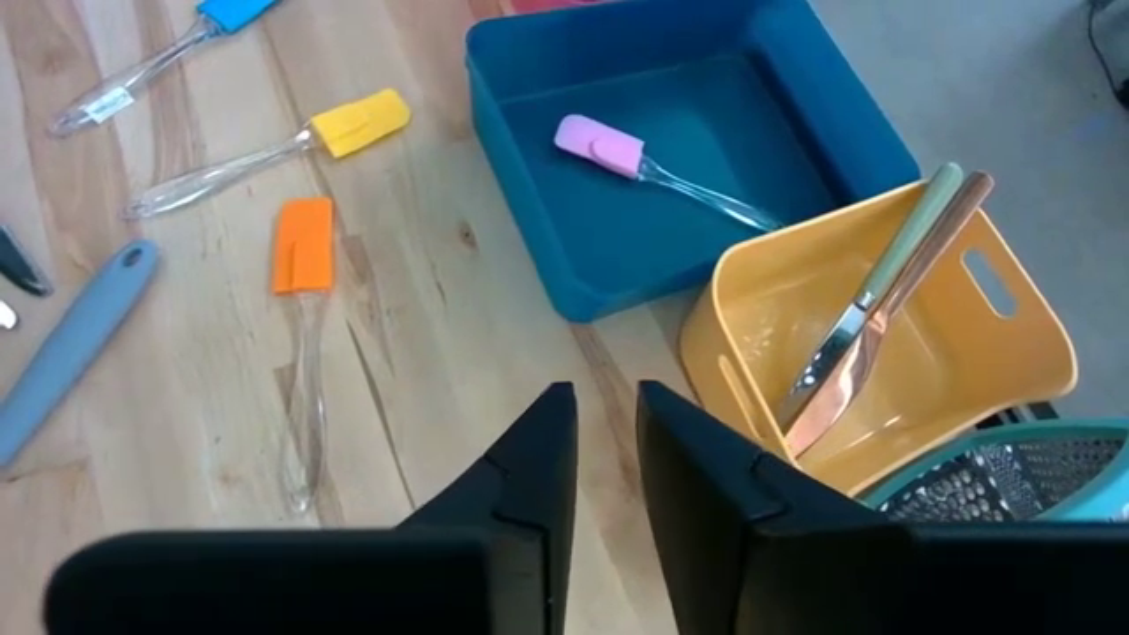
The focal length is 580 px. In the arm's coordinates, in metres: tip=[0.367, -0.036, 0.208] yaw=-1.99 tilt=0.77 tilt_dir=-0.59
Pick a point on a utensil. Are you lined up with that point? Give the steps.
Utensil: pixel (73, 346)
Where the gripper would land, going straight down: (518, 503)
Error right in the image ≈ -0.225 m
Error up in the image ≈ 0.068 m
Image right, in the arm's axes = (cos(yaw), sin(yaw)) = (cos(-1.99), sin(-1.99)) = (-0.407, -0.913)
Image up, in the arm's axes = (-sin(yaw), cos(yaw)) = (0.913, -0.407)
Move = error right · image right + error up · image up = -0.225 · (-0.407, -0.913) + 0.068 · (0.913, -0.407) = (0.154, 0.178) m
Target = tip + move = (0.367, -0.036) + (0.154, 0.178) = (0.521, 0.142) m
Distance to move = √(0.154² + 0.178²) = 0.235 m
Lined up (within 0.02 m)? 0.235 ≥ 0.02, so no
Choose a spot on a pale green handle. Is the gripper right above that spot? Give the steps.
Pale green handle: pixel (942, 187)
Where the gripper would land, going straight down: (518, 503)
Error right in the image ≈ 0.240 m
Error up in the image ≈ 0.174 m
Image right, in the arm's axes = (cos(yaw), sin(yaw)) = (cos(-1.99), sin(-1.99)) = (-0.407, -0.913)
Image up, in the arm's axes = (-sin(yaw), cos(yaw)) = (0.913, -0.407)
Move = error right · image right + error up · image up = 0.240 · (-0.407, -0.913) + 0.174 · (0.913, -0.407) = (0.061, -0.290) m
Target = tip + move = (0.367, -0.036) + (0.061, -0.290) = (0.428, -0.326) m
Distance to move = √(0.061² + (-0.290)²) = 0.296 m
Lined up (within 0.02 m)? 0.296 ≥ 0.02, so no
